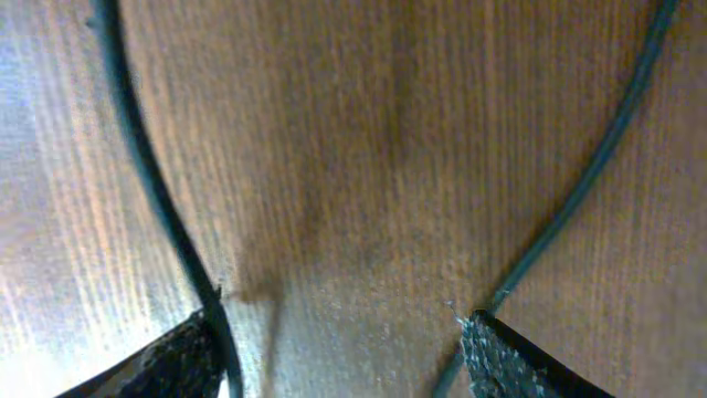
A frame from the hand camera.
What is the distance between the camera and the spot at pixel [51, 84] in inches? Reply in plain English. The spot at pixel [51, 84] has a depth from the camera of 3.6 inches.
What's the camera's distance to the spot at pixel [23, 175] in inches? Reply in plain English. Measured from the camera, the spot at pixel [23, 175] is 3.8 inches away.
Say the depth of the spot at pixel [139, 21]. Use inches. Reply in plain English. Seen from the camera, the spot at pixel [139, 21] lies at a depth of 3.6 inches.
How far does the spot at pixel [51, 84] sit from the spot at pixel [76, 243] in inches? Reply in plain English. The spot at pixel [76, 243] and the spot at pixel [51, 84] are 1.7 inches apart.
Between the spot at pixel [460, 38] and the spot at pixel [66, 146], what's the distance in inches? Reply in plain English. The distance separating the spot at pixel [460, 38] and the spot at pixel [66, 146] is roughly 4.3 inches.
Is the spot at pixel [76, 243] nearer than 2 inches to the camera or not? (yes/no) No
